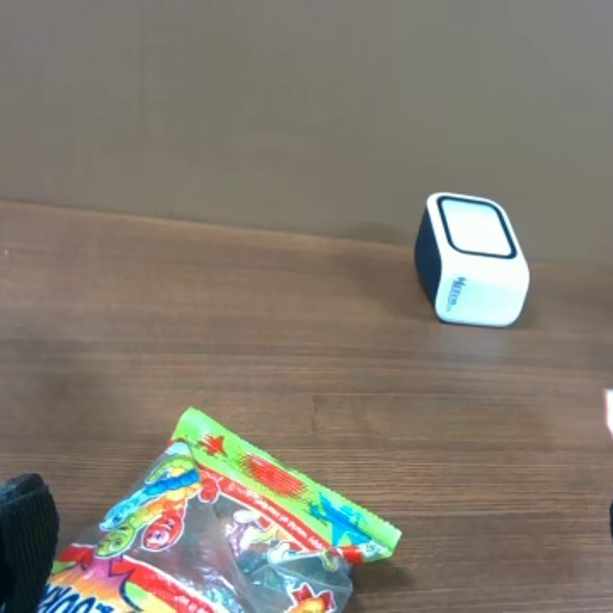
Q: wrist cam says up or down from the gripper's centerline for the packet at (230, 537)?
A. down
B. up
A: A.
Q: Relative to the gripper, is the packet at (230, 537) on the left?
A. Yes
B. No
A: A.
